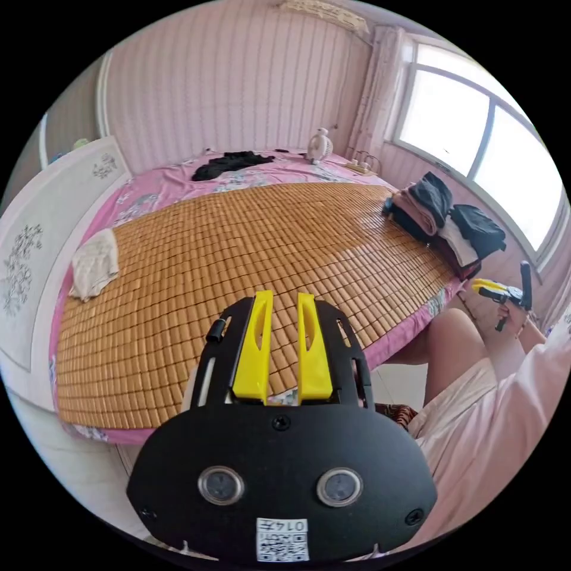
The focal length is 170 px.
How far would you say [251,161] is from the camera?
1171 mm

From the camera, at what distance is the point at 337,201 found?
0.88 metres

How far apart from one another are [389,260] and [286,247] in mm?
430

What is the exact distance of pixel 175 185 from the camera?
2.971 feet

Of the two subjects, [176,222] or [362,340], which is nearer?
[362,340]

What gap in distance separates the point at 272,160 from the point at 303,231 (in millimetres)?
1192

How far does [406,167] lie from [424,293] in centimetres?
210.8

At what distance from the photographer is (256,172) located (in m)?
1.06

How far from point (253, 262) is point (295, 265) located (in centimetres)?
13.8

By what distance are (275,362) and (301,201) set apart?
797 millimetres

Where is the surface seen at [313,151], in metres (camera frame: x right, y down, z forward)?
(0.254, -1.348, 1.276)

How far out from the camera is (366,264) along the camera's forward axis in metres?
0.58

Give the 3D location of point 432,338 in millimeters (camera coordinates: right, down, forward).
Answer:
(519, 169, 455)

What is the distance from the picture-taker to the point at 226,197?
798 mm

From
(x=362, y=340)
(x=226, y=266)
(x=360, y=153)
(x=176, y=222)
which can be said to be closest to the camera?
(x=362, y=340)

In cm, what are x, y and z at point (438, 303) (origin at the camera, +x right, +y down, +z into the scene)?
(65.2, 5.2, 54.9)

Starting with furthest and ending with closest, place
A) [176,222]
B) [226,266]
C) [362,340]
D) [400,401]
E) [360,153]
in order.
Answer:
[360,153], [400,401], [176,222], [226,266], [362,340]

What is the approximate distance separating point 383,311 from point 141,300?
76.4 centimetres

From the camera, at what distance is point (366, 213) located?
850 mm

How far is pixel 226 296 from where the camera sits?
0.45m

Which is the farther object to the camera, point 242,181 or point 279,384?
point 242,181

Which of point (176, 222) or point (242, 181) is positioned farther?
point (242, 181)

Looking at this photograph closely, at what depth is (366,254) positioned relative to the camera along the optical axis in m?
0.62
